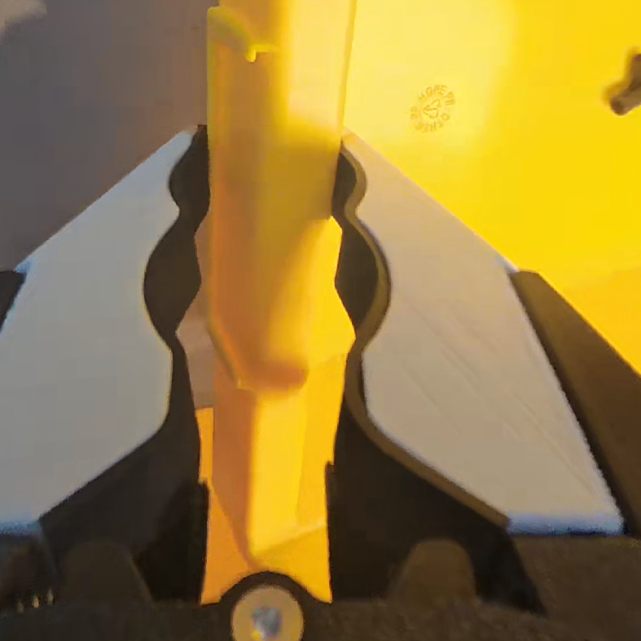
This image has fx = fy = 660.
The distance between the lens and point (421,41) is 16.0 centimetres.
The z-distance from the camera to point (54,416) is 7.4 centimetres.
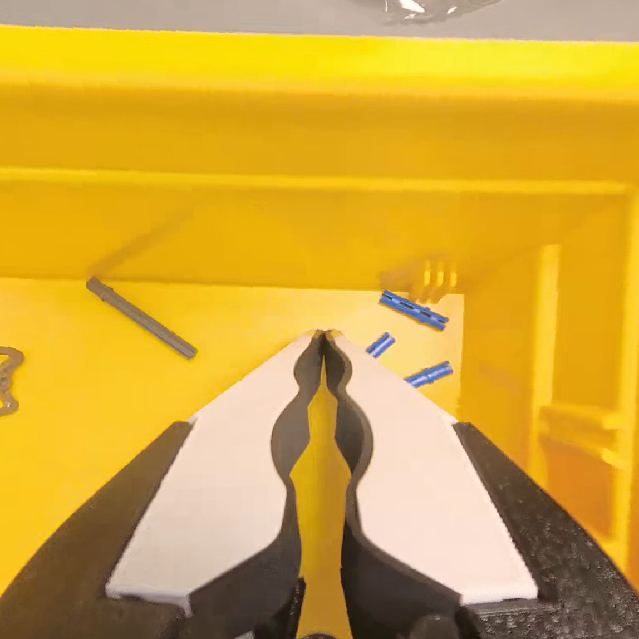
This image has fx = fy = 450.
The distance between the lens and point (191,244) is 11.9 centimetres.
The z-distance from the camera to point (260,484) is 7.7 centimetres.
